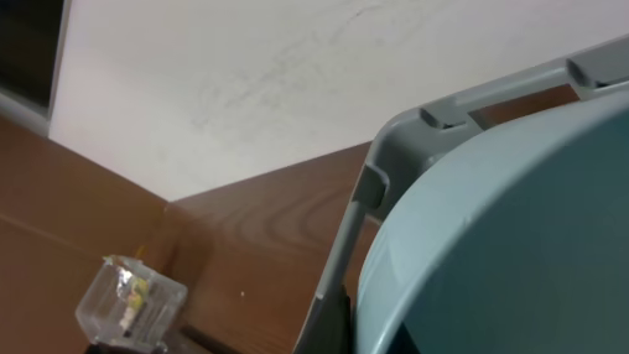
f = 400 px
the spot at (332, 118) depth estimate (inches) = 19.1
the spot at (320, 74) depth estimate (inches) = 16.5
the spot at (223, 201) depth estimate (inches) = 32.9
the spot at (430, 131) depth estimate (inches) = 10.6
the spot at (539, 43) depth estimate (inches) = 11.2
